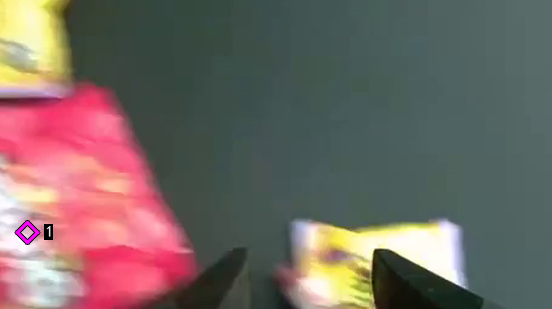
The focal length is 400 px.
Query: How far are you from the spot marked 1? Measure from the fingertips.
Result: 0.099 metres
